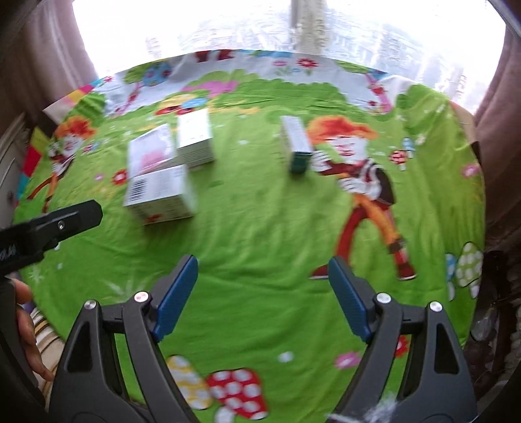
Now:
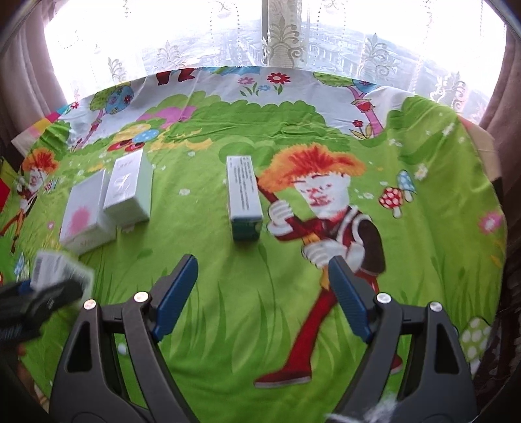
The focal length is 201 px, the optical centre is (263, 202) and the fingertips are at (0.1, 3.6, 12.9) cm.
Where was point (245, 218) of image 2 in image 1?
[302, 153]
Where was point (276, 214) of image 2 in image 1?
[315, 159]
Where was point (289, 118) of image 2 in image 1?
[318, 95]
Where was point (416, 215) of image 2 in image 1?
[416, 167]
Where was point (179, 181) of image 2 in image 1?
[237, 134]
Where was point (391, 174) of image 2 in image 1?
[397, 140]
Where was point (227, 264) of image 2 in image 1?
[285, 188]
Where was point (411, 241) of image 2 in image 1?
[413, 186]
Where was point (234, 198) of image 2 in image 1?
[293, 141]
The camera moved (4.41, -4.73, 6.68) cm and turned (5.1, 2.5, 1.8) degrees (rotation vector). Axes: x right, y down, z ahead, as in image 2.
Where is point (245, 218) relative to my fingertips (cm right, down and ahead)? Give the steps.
Match in image 1: (302, 153)
Lens distortion: too large to triangulate
Depth by eye ≈ 14.6 cm
Right of the camera = (x - centre x) * depth / focal length = (245 - 263) * 14.6 / 201 = -1.3 cm
Down from the camera = (y - centre y) * depth / focal length = (218 - 202) * 14.6 / 201 = 1.2 cm
Offset = (right, down, depth) - fingertips = (-1.3, 1.2, 14.6) - (0.1, 3.6, 12.9) = (-1.4, -2.4, 1.7) cm
Would the fingertips close on that exact spot? no
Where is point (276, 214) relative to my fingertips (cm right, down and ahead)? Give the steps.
Match in image 1: (315, 159)
Lens distortion: too large to triangulate
Depth by eye ≈ 18.7 cm
Right of the camera = (x - centre x) * depth / focal length = (276 - 263) * 18.7 / 201 = 1.2 cm
Down from the camera = (y - centre y) * depth / focal length = (214 - 202) * 18.7 / 201 = 1.1 cm
Offset = (right, down, depth) - fingertips = (1.2, 1.1, 18.7) - (0.1, 3.6, 12.9) = (1.1, -2.5, 5.8) cm
Would the fingertips close on that exact spot? no
